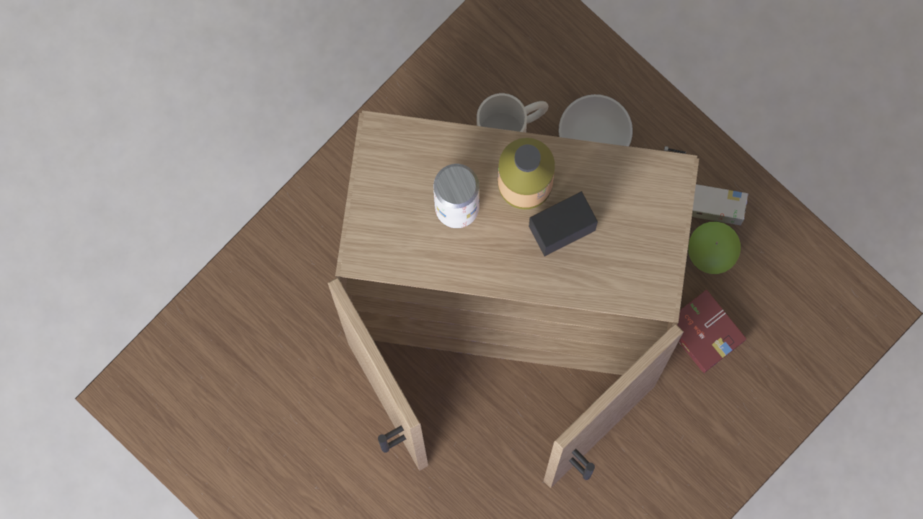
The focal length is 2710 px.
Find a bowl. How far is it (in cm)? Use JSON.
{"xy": [596, 121], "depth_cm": 384.0}
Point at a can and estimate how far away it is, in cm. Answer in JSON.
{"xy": [456, 195], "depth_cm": 313.8}
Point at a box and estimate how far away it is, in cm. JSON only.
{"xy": [562, 223], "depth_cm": 320.3}
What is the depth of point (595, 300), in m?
3.251
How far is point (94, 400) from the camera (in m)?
3.781
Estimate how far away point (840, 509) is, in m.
4.680
